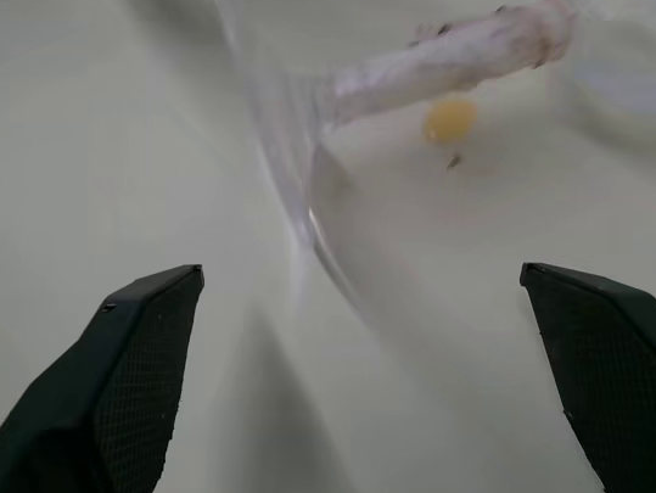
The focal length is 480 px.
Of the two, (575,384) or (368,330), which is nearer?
(575,384)

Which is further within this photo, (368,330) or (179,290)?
(368,330)

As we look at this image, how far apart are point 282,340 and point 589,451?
0.073 m

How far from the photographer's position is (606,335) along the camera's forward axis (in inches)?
2.95

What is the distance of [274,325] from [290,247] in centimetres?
2.5

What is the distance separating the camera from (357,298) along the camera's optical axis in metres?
0.135

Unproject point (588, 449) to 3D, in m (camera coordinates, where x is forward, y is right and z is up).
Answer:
(0.081, 0.043, -0.034)

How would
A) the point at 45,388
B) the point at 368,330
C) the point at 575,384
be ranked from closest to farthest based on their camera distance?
the point at 45,388
the point at 575,384
the point at 368,330

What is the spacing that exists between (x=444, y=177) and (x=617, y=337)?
9.1 cm

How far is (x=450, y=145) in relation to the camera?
0.525ft

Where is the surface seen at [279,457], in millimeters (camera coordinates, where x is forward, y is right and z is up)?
(110, -11, -48)

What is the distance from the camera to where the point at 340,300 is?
0.134 metres

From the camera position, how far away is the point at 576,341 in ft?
0.274

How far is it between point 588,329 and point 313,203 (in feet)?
0.292

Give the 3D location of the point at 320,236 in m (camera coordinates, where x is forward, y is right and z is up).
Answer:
(0.145, -0.002, 0.003)

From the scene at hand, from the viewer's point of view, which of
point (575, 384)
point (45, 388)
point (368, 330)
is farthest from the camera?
point (368, 330)

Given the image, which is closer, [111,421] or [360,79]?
[111,421]

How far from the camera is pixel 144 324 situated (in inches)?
2.83

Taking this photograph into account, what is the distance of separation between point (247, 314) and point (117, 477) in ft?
0.231

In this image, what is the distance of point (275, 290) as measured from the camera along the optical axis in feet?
0.444

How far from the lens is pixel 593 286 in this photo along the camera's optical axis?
79mm

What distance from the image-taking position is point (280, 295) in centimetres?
13.5

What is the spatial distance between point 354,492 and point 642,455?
60 millimetres
